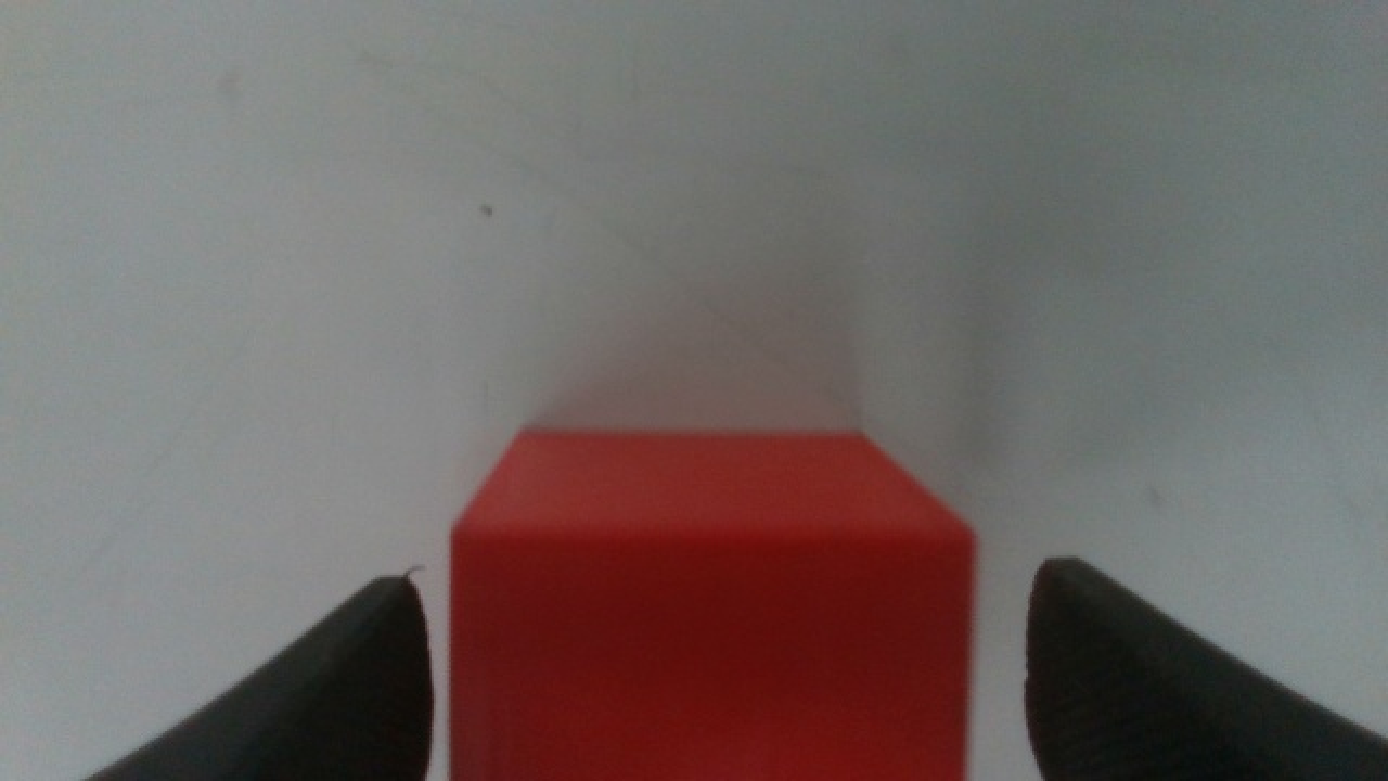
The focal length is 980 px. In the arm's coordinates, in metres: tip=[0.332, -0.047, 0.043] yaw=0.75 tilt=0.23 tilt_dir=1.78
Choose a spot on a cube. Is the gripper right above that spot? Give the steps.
Cube: at (712, 608)
Where the gripper would land: (726, 647)
Error right in the picture ≈ -0.003 m
Error up in the picture ≈ 0.010 m
Picture right, in the arm's axes = (cos(yaw), sin(yaw)) = (cos(0.75), sin(0.75)) = (0.732, 0.682)
Picture up, in the arm's axes = (-sin(yaw), cos(yaw)) = (-0.682, 0.732)
Move = error right * picture right + error up * picture up = -0.003 * (0.732, 0.682) + 0.010 * (-0.682, 0.732) = (-0.009, 0.005) m
Target = tip + move = (0.332, -0.047) + (-0.009, 0.005) = (0.323, -0.042) m
Distance to move = sqrt((-0.009)^2 + 0.005^2) = 0.010 m
Lined up (within 0.02 m)? 0.010 < 0.02, so yes
